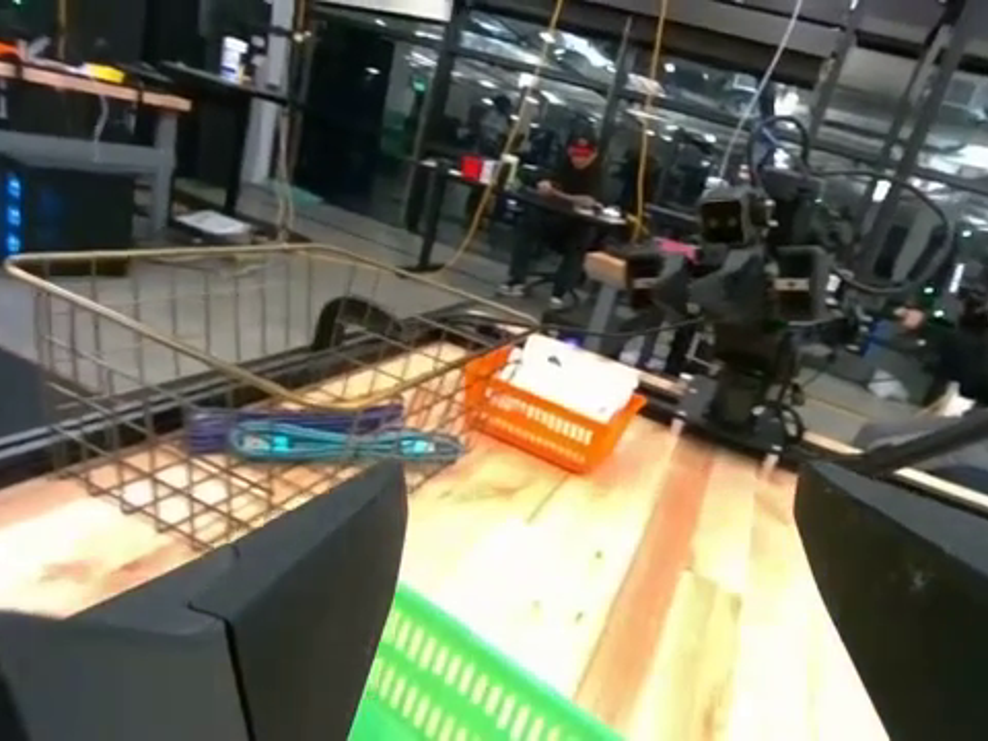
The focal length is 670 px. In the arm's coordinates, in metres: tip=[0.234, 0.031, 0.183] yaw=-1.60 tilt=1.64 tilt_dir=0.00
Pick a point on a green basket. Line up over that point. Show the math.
Green basket: pixel (449, 690)
Spot straight below the gripper: below the image
Error right in the image ≈ -0.005 m
Error up in the image ≈ 0.126 m
Image right, in the arm's axes = (cos(yaw), sin(yaw)) = (cos(-1.60), sin(-1.60)) = (-0.029, -1.000)
Image up, in the arm's axes = (-sin(yaw), cos(yaw)) = (1.000, -0.029)
Move = error right × image right + error up × image up = -0.005 × (-0.029, -1.000) + 0.126 × (1.000, -0.029) = (0.126, 0.001) m
Goal = tip + move = (0.234, 0.031) + (0.126, 0.001) = (0.360, 0.032) m
Distance to move = √(0.126² + 0.001²) = 0.126 m
Lined up already (within 0.02 m)? 0.126 ≥ 0.02, so no
